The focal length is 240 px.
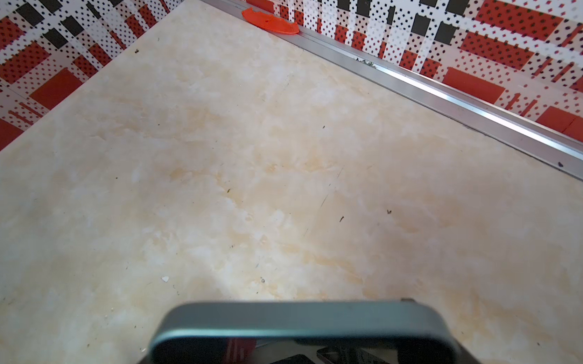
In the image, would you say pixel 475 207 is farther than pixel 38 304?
No

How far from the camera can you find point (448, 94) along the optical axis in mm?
300

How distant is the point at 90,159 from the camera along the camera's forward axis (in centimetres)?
32.0

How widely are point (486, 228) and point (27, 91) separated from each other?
0.656 meters

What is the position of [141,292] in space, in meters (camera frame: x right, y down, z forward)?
(-0.150, 0.103, 0.239)

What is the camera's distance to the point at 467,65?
286mm

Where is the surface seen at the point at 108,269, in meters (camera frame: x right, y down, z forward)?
(-0.192, 0.086, 0.254)

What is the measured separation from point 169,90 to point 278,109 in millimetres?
170

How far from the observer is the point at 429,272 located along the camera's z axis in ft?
0.675

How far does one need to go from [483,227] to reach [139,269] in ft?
1.130

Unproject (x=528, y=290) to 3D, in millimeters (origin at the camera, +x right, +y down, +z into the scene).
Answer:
(203, 87, 189)

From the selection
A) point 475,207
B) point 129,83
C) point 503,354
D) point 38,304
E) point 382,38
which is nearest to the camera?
point 503,354

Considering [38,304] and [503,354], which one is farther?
[38,304]

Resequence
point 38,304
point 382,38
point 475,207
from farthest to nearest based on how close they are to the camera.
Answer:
point 382,38 > point 38,304 > point 475,207

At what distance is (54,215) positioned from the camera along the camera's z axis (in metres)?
0.293

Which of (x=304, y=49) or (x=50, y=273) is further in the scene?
(x=304, y=49)

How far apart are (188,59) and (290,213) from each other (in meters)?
0.289

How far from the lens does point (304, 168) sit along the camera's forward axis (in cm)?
26.8

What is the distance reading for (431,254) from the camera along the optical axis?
0.696ft

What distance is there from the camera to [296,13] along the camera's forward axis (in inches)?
15.56

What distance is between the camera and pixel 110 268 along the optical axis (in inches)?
10.01

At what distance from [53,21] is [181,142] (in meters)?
0.296

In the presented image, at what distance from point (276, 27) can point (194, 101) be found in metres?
0.184
